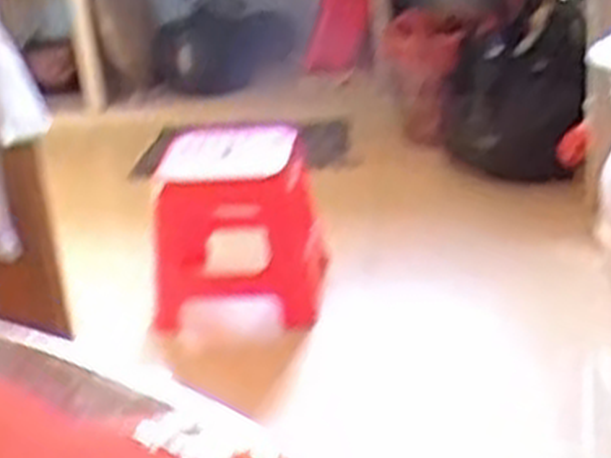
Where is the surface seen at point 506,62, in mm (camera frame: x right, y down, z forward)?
(388, -322, 2363)

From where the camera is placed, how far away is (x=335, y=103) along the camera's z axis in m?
2.863

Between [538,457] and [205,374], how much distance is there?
0.611 metres

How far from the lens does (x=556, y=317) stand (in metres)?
2.054

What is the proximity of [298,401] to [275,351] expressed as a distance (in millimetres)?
106

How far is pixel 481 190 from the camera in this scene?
248.0cm

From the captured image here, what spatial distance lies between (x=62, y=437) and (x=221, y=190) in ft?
5.609

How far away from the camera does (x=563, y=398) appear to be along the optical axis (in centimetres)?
212.0

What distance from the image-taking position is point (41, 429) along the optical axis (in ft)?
1.127

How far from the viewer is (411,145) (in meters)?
2.914

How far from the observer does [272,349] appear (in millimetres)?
2064

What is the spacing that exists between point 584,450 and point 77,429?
1.909 meters

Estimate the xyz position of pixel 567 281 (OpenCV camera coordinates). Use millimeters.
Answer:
(439, 89, 2033)

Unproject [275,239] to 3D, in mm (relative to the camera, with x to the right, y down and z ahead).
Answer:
(-52, 19, 2064)

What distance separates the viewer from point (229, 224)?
2.051m

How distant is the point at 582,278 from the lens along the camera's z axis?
2.033m
